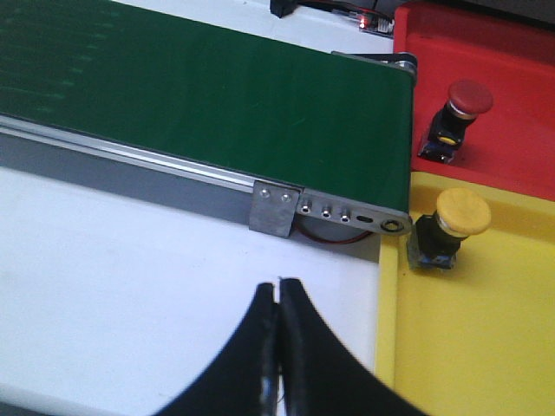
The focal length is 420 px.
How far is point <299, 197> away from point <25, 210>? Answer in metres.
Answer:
Looks like 0.219 m.
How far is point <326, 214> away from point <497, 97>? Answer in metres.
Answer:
Looks like 0.305 m.
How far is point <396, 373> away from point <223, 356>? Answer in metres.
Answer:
Looks like 0.261 m.
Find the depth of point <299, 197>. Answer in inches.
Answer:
Approximately 11.9 in.
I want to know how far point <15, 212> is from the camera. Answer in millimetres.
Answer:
Approximately 337 mm.
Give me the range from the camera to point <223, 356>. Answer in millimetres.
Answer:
Roughly 78 mm from the viewpoint.
